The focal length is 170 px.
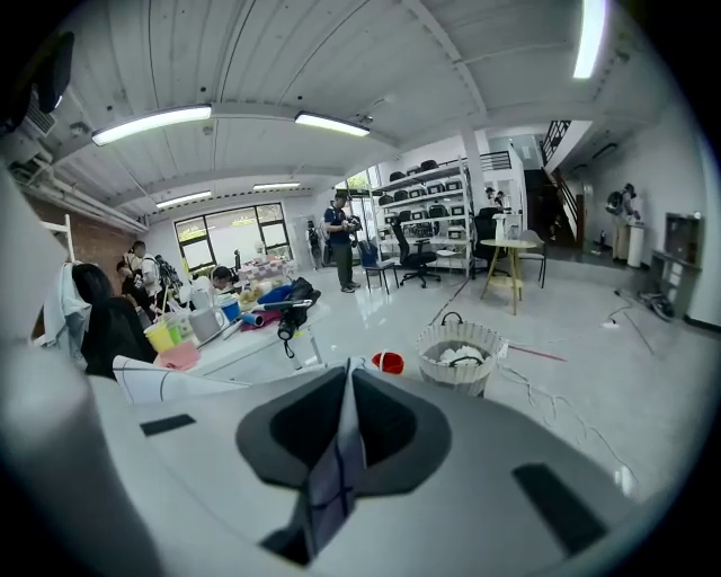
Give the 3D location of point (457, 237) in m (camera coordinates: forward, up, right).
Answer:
(2.673, 0.945, 1.958)

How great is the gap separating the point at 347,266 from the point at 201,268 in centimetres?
479.8

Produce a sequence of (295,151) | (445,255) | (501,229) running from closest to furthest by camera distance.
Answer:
(501,229)
(445,255)
(295,151)

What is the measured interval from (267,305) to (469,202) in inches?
139.09

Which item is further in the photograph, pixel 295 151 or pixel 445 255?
pixel 295 151

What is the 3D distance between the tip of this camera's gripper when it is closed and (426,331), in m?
0.947

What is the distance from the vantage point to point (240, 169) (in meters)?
2.925

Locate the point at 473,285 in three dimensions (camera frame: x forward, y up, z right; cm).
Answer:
(224.5, 6.6, 189.8)

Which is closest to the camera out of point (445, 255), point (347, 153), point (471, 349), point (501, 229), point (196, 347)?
point (196, 347)

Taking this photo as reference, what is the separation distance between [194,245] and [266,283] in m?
5.743

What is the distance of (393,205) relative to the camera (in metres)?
3.421

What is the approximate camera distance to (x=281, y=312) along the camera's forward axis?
507 millimetres

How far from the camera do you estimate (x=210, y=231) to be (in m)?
4.389

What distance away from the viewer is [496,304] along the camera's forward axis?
64.72 inches

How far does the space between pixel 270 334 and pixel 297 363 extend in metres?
1.075

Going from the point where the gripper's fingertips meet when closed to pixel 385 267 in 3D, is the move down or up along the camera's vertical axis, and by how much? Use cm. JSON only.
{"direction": "up", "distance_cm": 39.3}

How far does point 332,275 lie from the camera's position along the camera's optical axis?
14.558ft

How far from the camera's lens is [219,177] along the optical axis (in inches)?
106.33

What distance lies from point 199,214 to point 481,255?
23.203ft

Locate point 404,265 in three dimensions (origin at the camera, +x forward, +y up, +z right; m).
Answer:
(2.792, 0.418, 0.959)

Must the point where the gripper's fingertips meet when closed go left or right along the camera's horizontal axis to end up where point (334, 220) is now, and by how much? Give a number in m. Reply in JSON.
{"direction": "left", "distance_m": 0.228}

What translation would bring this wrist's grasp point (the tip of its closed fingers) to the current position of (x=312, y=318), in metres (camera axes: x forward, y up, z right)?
(0.399, -0.033, -0.101)

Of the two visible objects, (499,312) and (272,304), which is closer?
(272,304)

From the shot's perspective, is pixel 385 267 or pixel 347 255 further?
pixel 347 255

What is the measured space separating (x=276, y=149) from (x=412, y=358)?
13.364 ft

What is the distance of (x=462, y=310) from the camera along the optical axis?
1.732 meters

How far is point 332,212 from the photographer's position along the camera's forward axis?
8.704 feet
